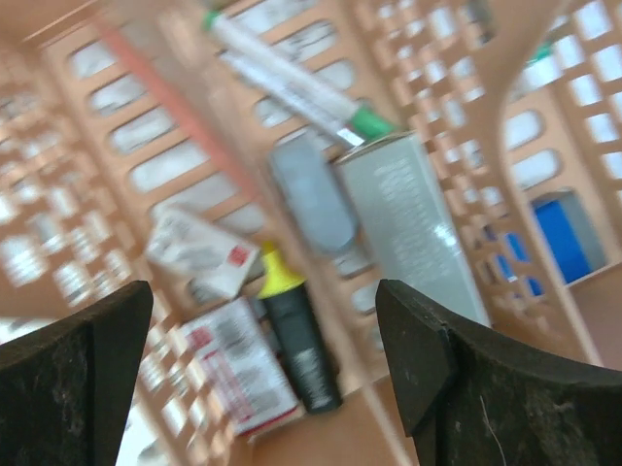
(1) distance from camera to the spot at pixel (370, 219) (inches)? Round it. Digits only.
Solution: 7
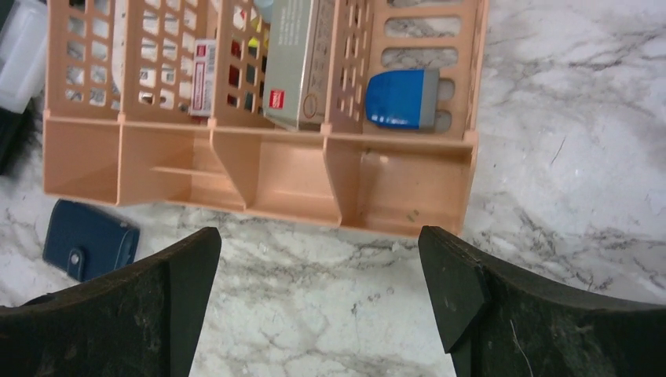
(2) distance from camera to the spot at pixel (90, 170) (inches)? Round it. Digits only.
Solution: 12
